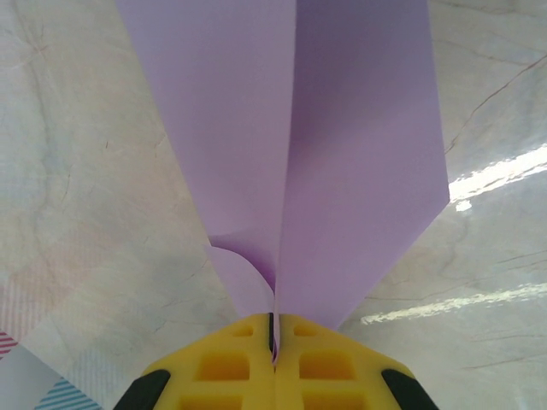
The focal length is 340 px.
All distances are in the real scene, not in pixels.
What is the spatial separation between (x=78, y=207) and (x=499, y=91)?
218 millimetres

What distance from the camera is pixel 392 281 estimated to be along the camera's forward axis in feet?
0.48

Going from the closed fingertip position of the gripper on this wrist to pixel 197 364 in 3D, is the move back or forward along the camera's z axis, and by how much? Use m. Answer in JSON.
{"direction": "back", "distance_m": 0.026}

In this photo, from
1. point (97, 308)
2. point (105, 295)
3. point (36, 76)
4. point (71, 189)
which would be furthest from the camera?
point (97, 308)

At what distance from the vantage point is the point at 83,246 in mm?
234

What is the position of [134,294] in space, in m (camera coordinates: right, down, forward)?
(-0.100, 0.065, 0.247)

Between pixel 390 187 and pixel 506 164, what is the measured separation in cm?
3.5

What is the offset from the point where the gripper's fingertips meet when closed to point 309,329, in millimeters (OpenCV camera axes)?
(8, -6, -14)

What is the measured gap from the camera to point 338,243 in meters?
0.14

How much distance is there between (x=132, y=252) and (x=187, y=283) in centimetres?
4.1

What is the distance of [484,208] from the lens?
113mm

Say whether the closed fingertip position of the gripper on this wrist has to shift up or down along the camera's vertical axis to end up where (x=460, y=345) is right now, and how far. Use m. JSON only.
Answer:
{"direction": "down", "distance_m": 0.030}

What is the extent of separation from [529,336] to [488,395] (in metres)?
0.05

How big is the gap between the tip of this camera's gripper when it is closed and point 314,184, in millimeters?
59

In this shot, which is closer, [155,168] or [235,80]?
[235,80]

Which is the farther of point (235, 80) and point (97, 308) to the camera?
point (97, 308)

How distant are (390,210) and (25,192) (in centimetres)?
22.9

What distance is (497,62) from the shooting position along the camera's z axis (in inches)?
3.50

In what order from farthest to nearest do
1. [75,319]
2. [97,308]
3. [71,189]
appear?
[75,319]
[97,308]
[71,189]

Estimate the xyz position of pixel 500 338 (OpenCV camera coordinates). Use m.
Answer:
(0.100, 0.057, 0.143)

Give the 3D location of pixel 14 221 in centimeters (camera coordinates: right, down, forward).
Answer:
(-19.3, 1.2, 25.2)

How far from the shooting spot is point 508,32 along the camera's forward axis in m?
0.09

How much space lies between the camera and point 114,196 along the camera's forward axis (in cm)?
18.7

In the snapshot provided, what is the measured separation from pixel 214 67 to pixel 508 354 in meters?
0.17

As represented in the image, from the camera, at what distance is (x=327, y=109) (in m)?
0.11

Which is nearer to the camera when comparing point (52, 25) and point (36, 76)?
point (52, 25)

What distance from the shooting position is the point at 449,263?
0.13m
